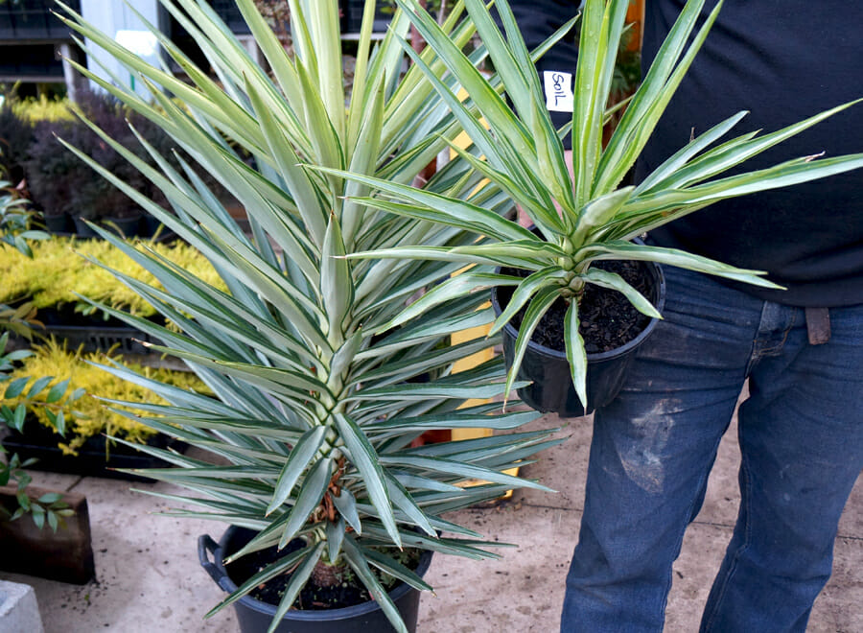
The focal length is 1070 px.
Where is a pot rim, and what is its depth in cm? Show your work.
Location: (309, 614)
Endpoints: (219, 581), (410, 589)
Size in the image = √((410 − 219)² + (589 − 581)²) = 191 px
Real size ≈ 28.8 cm
Depth = focal length × real size / size in the image = 1070 × 28.8 / 191 = 161.3 cm
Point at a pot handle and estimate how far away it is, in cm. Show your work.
Location: (209, 564)
Endpoints: (199, 536), (229, 593)
Size in the image = √((229 − 199)² + (593 − 536)²) = 64 px
Real size ≈ 9.9 cm
Depth = focal length × real size / size in the image = 1070 × 9.9 / 64 = 165.5 cm
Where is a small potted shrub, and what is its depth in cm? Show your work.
Location: (75, 177)
Endpoints: (79, 101), (94, 235)
Size in the image = √((94 − 79)² + (235 − 101)²) = 135 px
Real size ≈ 36.4 cm
Depth = focal length × real size / size in the image = 1070 × 36.4 / 135 = 288.5 cm
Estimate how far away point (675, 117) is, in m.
1.49
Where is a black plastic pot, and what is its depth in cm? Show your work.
Location: (557, 363)
Endpoints: (519, 394), (664, 300)
Size in the image = √((664 − 519)² + (394 − 300)²) = 173 px
Real size ≈ 21.8 cm
Depth = focal length × real size / size in the image = 1070 × 21.8 / 173 = 134.8 cm
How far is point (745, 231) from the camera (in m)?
1.51
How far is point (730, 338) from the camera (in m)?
1.54
